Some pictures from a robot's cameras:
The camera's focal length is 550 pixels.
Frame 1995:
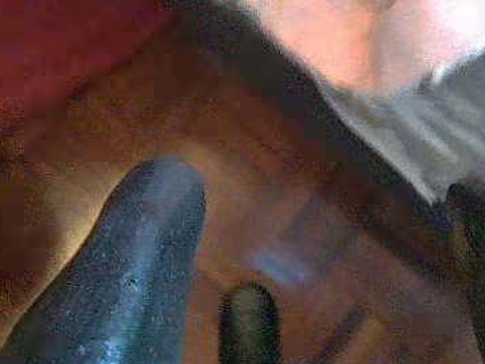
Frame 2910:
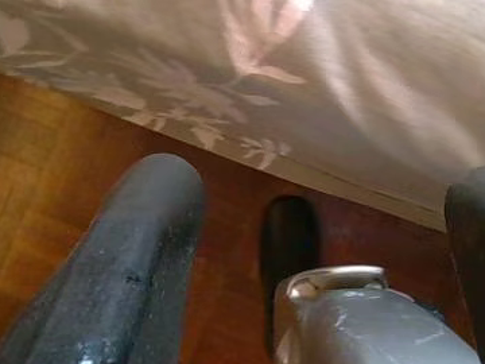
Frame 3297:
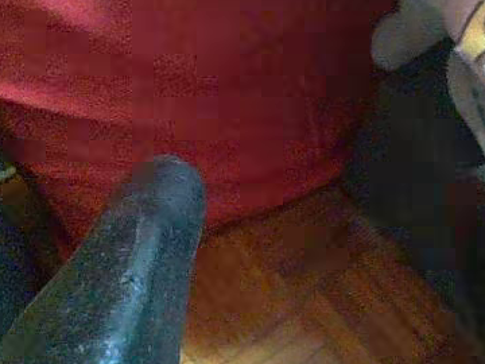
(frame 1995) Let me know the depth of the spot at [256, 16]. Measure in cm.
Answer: 36.4 centimeters
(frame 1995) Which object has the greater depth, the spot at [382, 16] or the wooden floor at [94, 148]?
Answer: the wooden floor at [94, 148]
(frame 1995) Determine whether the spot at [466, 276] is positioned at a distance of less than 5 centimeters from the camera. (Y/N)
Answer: N
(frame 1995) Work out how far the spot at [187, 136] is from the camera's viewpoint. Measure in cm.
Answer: 69.1 centimeters
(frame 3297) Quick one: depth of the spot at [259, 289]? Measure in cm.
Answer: 61.7 centimeters
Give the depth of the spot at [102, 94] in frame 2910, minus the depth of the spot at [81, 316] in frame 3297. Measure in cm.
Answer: 33.5 centimeters
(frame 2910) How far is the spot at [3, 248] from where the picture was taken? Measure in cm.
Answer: 71.2 centimeters
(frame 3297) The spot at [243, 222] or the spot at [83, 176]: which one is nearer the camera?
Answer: the spot at [83, 176]
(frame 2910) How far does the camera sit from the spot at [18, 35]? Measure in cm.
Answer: 33.8 centimeters
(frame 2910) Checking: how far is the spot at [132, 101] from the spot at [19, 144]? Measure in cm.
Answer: 37.6 centimeters
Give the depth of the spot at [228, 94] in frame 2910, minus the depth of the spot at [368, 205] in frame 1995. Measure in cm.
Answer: -38.5 centimeters
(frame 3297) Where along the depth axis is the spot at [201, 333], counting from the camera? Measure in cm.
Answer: 59.8 centimeters
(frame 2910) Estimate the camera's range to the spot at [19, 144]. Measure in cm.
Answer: 71.0 centimeters
